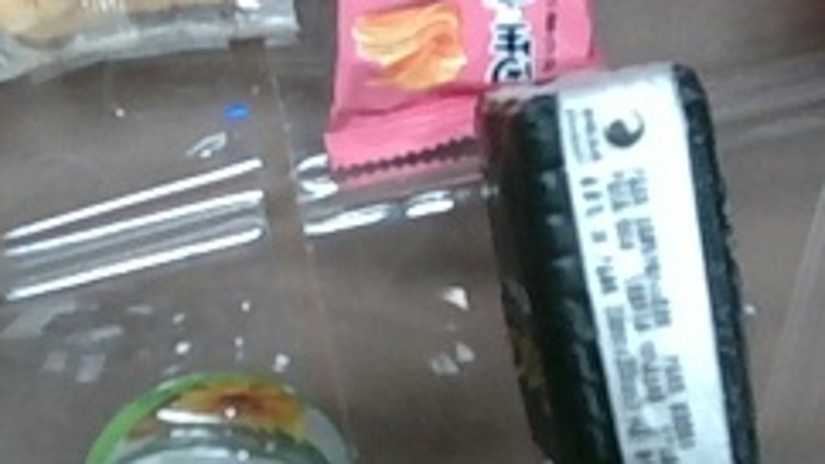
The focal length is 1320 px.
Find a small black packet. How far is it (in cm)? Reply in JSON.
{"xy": [601, 175], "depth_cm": 17.9}
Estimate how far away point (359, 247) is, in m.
0.320
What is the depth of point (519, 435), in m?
0.328
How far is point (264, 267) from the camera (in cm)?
31.9
